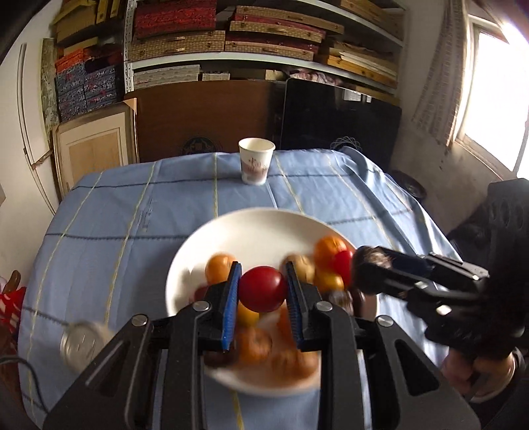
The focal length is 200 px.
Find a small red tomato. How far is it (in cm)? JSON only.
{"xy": [263, 289], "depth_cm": 10.4}
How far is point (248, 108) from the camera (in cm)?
105.8
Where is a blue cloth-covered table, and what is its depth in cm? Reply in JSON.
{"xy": [116, 214], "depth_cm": 31.9}
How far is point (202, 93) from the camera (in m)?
0.946
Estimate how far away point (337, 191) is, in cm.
44.7
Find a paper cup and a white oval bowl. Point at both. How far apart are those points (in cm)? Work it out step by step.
Paper cup: at (255, 165), depth ~ 39.4 cm
White oval bowl: at (251, 228), depth ~ 30.7 cm
Gap in the image plane ~ 12.0 cm
Depth gap = 39.4 - 30.7 = 8.7 cm
Straight-line distance = sqrt(gap in the image plane**2 + depth gap**2) = sqrt(12.0**2 + 8.7**2) = 14.8 cm
